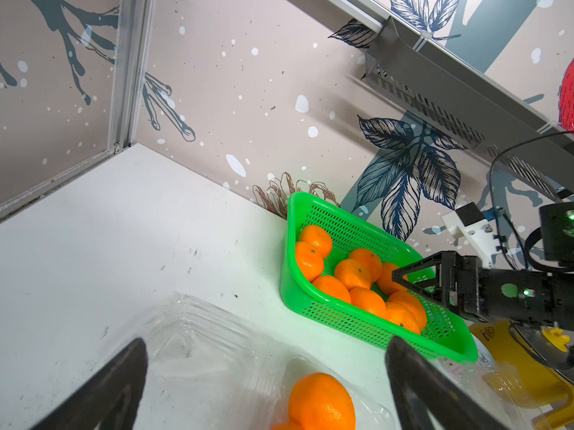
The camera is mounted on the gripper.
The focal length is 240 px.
- Which direction along each gripper axis, and how far, to get the fingertips on the container at (224, 373) (millimetres)?
= left 50, down 221, forward 122
- How far ahead along the tool axis is the orange at (319, 406) from the TCP (millimetres)? Just the number.
= 81
- Give the two-axis move, ignoring depth, that centers the gripper on the orange at (319, 406). (Unit: millimetres)
= right 60, down 209
